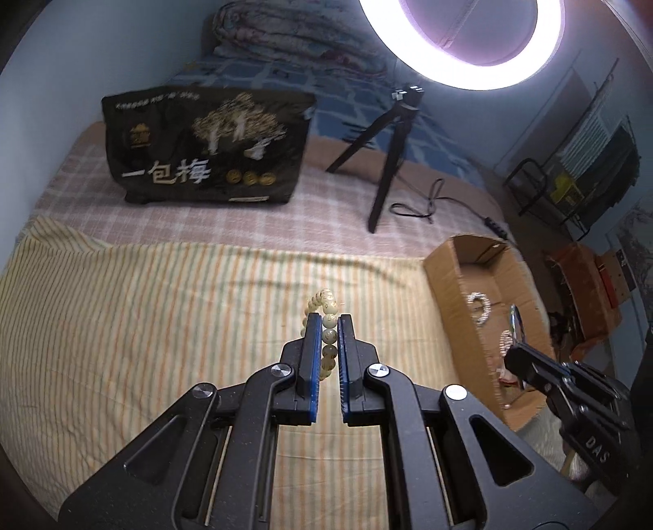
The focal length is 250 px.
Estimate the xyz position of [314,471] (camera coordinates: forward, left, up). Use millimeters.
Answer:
(161, 11, -189)

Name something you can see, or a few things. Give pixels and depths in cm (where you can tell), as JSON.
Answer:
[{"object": "bead bracelet", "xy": [327, 322]}, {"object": "striped bed sheet", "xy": [143, 326], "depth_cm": 18.2}]

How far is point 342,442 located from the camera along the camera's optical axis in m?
0.18

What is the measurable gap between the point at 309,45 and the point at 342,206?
0.79 metres

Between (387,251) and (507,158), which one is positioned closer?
(387,251)

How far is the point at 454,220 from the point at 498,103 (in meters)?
1.66

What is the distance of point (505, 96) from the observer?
117.4 centimetres

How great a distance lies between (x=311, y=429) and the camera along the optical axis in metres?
0.18

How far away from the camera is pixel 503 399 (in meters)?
0.24

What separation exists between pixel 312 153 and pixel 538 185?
6.300 ft

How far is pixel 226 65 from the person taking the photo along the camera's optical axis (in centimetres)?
61.7

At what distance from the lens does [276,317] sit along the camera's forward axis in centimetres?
23.4

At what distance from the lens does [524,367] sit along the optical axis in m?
0.11

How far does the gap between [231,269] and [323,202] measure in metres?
0.16

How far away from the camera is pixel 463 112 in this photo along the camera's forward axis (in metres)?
1.37

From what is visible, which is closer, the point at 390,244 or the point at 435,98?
the point at 390,244

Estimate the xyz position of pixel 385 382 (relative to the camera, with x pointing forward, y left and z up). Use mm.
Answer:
(72, -18, -40)

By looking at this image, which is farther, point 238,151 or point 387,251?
point 387,251
